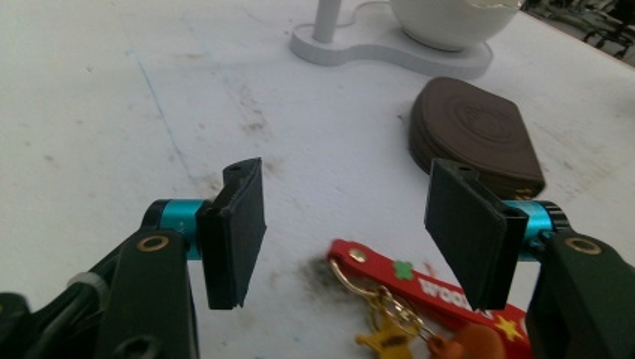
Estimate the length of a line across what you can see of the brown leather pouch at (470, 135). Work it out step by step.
Actual span ≈ 8.8 cm
Endpoints: (411, 115), (537, 158)
Apparent span = √((537 - 411)² + (158 - 115)²) = 133 px
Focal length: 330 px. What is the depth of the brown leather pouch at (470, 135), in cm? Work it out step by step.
Depth = focal length · actual span / apparent span = 330 · 8.8 / 133 = 21.8 cm
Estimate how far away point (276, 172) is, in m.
0.20
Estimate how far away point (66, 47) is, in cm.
23.9
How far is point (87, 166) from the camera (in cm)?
17.0
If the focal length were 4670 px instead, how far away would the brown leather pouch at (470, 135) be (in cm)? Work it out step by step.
Depth = focal length · actual span / apparent span = 4670 · 8.8 / 133 = 309.0 cm
